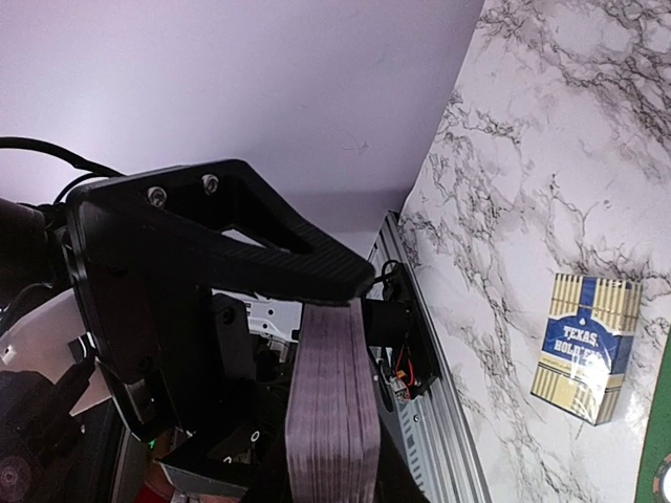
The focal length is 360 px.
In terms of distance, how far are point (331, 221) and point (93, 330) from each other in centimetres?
54.8

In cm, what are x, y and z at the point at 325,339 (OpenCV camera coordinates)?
(0.0, 2.3, 8.8)

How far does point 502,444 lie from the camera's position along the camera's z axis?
254 millimetres

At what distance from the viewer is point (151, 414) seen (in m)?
0.134

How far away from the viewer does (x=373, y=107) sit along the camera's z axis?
507 mm

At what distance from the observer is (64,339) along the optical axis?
0.116 m

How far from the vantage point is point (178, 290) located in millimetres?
127

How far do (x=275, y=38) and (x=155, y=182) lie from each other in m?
0.426

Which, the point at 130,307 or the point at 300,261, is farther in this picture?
the point at 130,307

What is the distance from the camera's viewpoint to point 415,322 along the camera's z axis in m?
0.442

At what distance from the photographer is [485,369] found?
303 mm

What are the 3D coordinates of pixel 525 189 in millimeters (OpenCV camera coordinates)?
(181, -54, 291)

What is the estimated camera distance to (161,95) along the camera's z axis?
469 mm

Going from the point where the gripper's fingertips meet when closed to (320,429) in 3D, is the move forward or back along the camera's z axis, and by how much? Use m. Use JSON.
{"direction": "back", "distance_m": 0.035}

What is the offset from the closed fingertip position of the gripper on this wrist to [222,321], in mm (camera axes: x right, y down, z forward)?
(-45, -21, 52)

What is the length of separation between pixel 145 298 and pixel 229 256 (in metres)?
0.052

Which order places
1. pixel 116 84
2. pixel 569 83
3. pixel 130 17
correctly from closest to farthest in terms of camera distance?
1. pixel 569 83
2. pixel 130 17
3. pixel 116 84

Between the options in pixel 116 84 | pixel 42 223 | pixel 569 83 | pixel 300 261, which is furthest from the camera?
pixel 116 84

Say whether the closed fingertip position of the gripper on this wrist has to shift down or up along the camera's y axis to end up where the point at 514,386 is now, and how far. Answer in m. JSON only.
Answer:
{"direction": "down", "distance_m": 0.064}

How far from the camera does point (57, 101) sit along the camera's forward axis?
445 mm

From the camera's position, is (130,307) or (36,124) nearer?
(130,307)

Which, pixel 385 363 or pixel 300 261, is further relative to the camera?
pixel 385 363

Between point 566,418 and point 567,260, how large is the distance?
0.387 feet

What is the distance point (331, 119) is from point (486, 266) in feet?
1.040

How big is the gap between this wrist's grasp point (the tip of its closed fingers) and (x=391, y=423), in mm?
423

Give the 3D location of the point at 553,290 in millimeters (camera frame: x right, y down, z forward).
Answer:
(176, 33, 243)

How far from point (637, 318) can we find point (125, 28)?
2.102 feet
